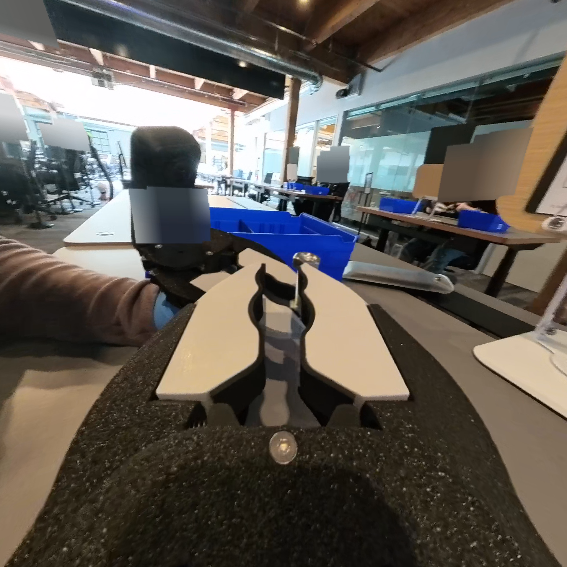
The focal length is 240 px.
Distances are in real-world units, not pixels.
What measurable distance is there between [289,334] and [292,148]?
394.8 cm

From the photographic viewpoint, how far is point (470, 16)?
10.101ft

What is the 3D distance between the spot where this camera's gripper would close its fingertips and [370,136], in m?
5.929

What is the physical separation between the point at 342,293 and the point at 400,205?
228.4 cm

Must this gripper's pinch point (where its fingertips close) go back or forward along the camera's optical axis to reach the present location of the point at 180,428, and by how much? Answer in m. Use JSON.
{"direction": "back", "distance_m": 0.088}

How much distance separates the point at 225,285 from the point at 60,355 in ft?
0.733

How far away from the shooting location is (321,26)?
3793 millimetres

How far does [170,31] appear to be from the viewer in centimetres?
346.4

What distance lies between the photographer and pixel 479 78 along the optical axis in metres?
3.208

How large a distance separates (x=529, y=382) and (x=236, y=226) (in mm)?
480

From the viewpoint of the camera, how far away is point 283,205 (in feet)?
13.752

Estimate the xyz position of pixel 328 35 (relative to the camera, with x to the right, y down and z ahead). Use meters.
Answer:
(0.718, -3.960, 3.795)

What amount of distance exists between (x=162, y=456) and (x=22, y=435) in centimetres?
19.4

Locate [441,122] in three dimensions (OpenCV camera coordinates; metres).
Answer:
(2.497, -2.535, 3.757)

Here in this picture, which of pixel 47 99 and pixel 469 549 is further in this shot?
pixel 47 99

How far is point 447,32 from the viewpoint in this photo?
135.24 inches

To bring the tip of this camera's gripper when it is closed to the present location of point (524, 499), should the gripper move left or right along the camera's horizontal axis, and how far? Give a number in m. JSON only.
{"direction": "right", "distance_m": 0.156}

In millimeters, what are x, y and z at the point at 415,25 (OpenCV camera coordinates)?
(2047, -4004, 3693)

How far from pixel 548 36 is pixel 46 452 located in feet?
15.623

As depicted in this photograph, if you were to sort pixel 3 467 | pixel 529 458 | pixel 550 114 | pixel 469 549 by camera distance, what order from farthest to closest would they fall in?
pixel 550 114, pixel 529 458, pixel 3 467, pixel 469 549

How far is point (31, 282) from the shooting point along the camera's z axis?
22.1 centimetres

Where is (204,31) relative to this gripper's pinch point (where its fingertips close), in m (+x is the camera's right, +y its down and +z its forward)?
(-1.193, -3.784, 3.438)

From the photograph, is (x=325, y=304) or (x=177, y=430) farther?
(x=325, y=304)

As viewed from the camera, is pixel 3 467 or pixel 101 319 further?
pixel 101 319

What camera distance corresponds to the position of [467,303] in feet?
1.415

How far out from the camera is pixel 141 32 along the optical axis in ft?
12.237

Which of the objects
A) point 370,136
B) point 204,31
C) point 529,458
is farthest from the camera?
point 370,136
